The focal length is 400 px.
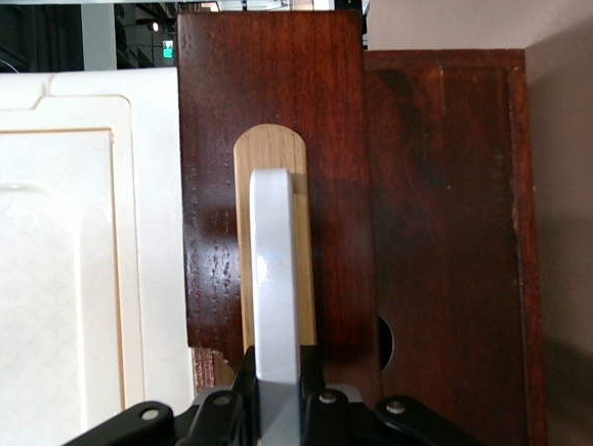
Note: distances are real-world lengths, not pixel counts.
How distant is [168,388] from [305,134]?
0.167 metres

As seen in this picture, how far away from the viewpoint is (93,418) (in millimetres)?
232

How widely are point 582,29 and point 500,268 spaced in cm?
12.6

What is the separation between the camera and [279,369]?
0.425 ft

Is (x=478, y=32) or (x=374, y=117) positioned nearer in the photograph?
(x=374, y=117)

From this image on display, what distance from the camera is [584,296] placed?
0.618 feet

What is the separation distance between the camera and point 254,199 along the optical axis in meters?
0.134

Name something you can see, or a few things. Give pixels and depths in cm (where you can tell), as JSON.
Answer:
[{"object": "bar", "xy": [274, 308], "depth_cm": 13.1}, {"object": "pale tan wooden strip", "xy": [301, 235]}]

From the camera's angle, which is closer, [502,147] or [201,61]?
[201,61]

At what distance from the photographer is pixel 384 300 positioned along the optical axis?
0.741 ft

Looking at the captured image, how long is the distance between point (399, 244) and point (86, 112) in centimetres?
19.3

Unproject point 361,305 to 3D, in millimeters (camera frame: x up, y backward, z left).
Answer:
(-33, -162, -26)

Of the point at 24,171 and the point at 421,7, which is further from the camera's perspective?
the point at 421,7

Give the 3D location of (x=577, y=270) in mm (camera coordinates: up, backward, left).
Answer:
(-23, -192, -140)

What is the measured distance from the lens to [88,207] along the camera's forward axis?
0.752ft

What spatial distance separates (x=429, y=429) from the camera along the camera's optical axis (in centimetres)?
9.8

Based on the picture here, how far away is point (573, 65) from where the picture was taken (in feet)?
0.609

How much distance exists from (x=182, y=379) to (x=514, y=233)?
20.9cm
